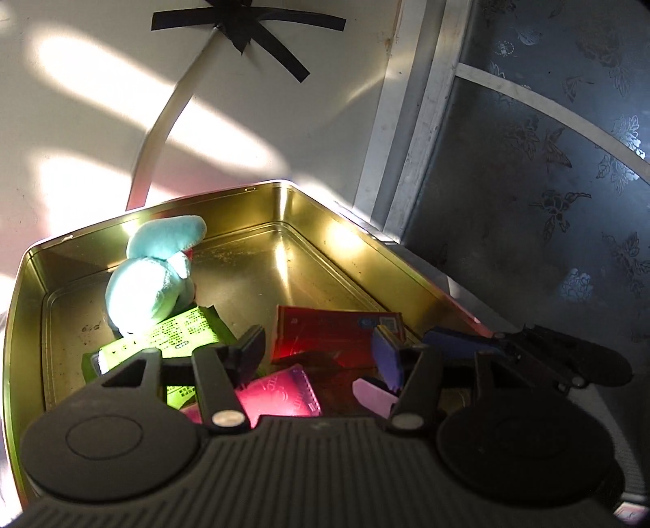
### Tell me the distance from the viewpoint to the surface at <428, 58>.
36.0 centimetres

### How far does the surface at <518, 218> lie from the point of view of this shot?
36.7 centimetres

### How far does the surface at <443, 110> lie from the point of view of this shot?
39.0 centimetres

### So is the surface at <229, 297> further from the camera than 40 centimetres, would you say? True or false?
False

